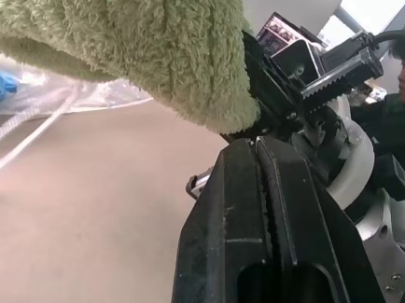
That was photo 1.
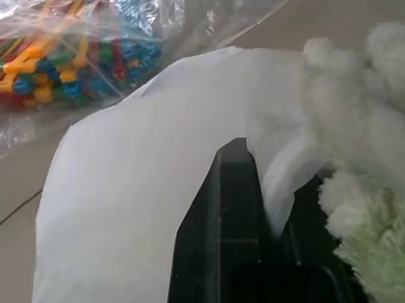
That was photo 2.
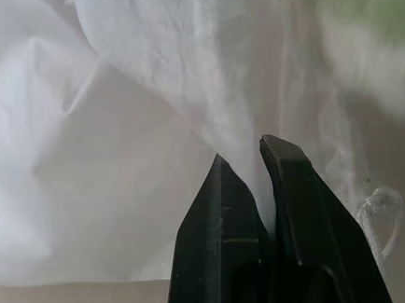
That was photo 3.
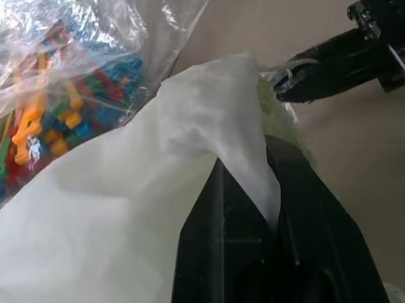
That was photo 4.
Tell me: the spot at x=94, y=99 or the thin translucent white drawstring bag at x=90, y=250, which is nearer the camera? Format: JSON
{"estimate": "thin translucent white drawstring bag at x=90, y=250"}
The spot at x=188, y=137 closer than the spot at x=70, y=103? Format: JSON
{"estimate": true}
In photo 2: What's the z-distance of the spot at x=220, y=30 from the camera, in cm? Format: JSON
{"estimate_cm": 33.1}
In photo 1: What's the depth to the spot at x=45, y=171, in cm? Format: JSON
{"estimate_cm": 28.0}
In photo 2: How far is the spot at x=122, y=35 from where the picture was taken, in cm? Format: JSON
{"estimate_cm": 28.4}
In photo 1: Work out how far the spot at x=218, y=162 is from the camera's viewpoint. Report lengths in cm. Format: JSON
{"estimate_cm": 8.2}
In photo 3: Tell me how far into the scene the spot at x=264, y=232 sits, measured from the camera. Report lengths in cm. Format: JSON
{"estimate_cm": 6.5}
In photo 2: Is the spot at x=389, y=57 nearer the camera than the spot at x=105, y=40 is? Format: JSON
{"estimate": true}
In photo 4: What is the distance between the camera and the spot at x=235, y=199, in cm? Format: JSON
{"estimate_cm": 6.6}
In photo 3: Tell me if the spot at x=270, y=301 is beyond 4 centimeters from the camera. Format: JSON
{"estimate": true}
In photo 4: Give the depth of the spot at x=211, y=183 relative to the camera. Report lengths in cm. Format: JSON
{"estimate_cm": 7.1}
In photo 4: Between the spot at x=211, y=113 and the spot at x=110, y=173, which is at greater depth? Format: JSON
{"estimate": "spot at x=110, y=173"}
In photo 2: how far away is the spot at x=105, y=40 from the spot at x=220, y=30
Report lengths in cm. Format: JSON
{"estimate_cm": 10.9}
